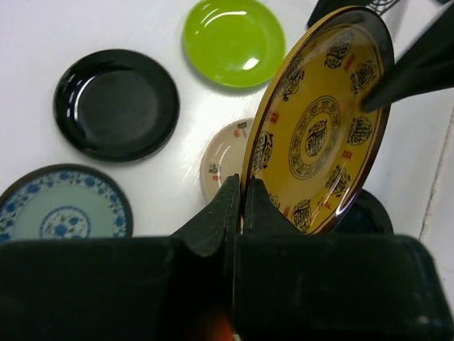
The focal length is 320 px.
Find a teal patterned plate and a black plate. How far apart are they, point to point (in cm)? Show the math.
Teal patterned plate: at (60, 201), depth: about 37.5 cm
Black plate: at (117, 100), depth: about 41.3 cm
Offset across the image: about 13.6 cm
Depth offset = 41.3 - 37.5 = 3.8 cm
Total distance = sqrt(offset across the image^2 + depth offset^2) = sqrt(13.6^2 + 3.8^2) = 14.1 cm
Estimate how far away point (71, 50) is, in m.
0.41
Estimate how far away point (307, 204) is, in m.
0.22
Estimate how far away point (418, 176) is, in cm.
50.8
